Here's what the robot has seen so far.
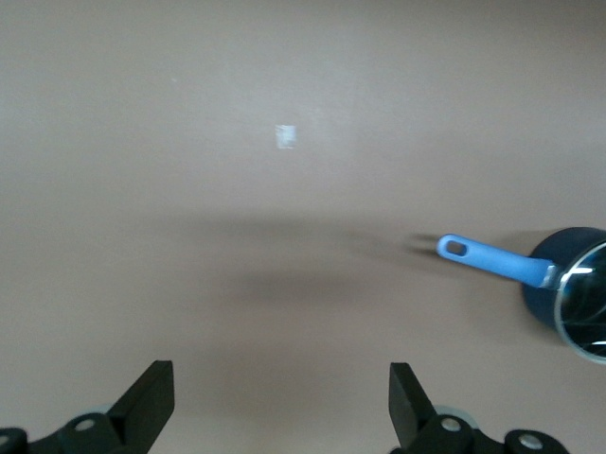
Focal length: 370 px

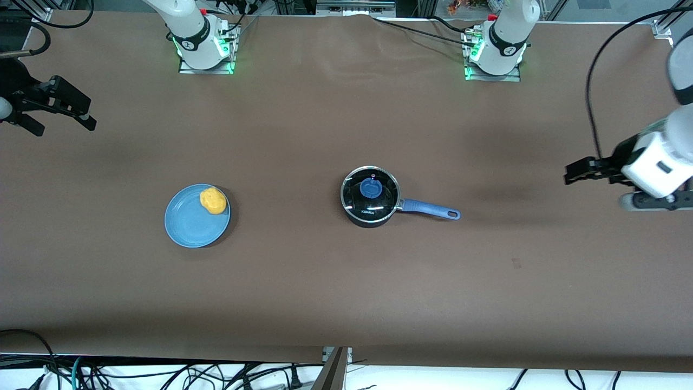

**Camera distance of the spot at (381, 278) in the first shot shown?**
Approx. 54.5 centimetres.

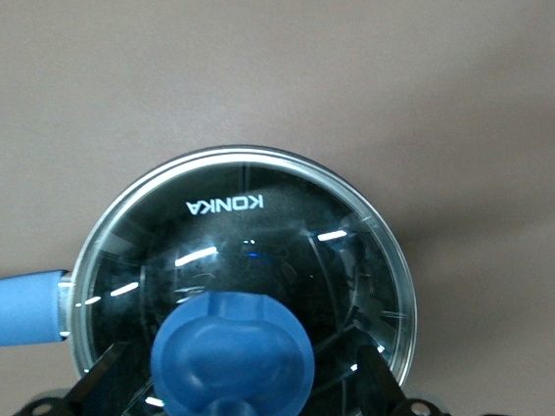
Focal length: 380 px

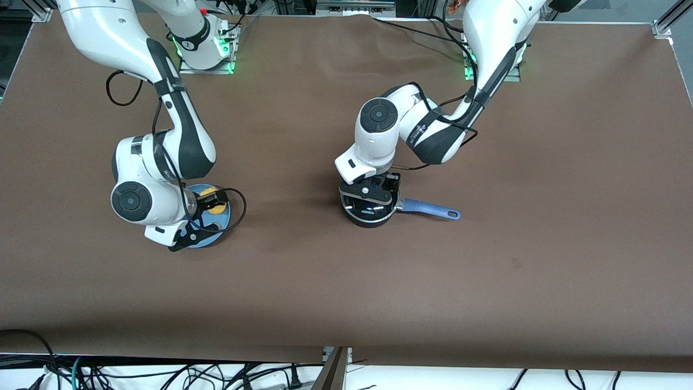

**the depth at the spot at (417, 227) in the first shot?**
Approx. 52.7 centimetres.

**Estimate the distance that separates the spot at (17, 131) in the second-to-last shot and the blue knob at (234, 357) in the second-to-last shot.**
Approx. 23.6 centimetres.

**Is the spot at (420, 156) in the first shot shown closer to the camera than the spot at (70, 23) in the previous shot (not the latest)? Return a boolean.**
False

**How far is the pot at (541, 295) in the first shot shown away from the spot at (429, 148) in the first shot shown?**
Approx. 25.4 centimetres.

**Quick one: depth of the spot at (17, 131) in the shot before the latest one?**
Approx. 26.2 centimetres.

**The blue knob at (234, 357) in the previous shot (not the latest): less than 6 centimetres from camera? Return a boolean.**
False

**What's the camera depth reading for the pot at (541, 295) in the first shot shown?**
Approx. 50.1 centimetres.

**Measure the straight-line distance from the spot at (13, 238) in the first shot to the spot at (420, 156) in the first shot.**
Approx. 58.9 centimetres.

